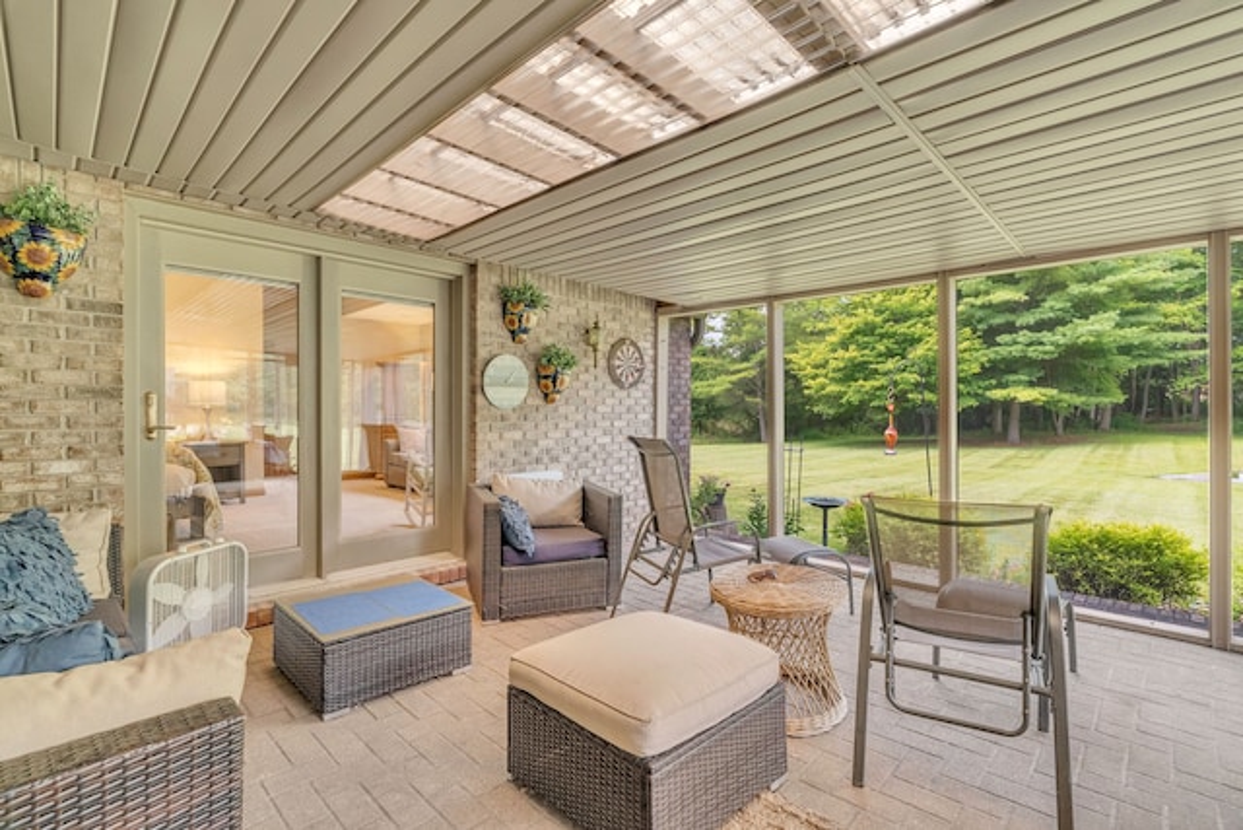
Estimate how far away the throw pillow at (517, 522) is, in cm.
365.8
